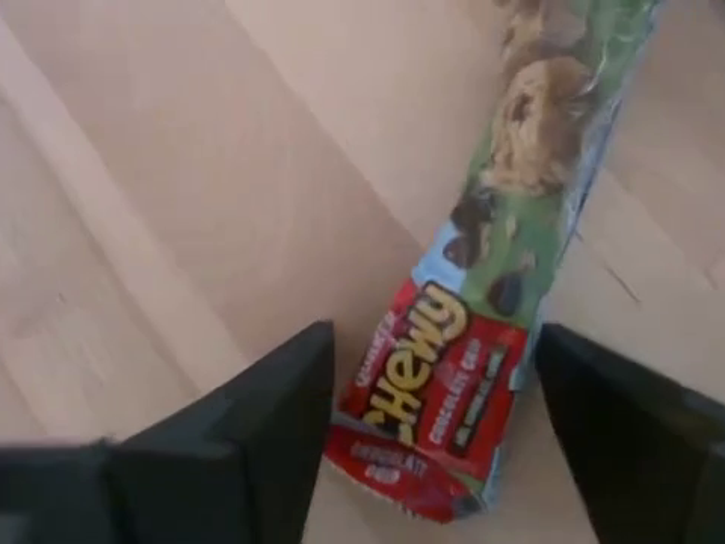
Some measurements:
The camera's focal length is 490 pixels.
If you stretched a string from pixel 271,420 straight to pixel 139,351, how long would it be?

5.8 centimeters

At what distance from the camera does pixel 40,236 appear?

11.7 centimeters

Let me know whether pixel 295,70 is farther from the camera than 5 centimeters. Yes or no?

yes

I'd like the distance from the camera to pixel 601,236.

10.6 centimeters

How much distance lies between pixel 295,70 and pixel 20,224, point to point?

7.3 centimeters

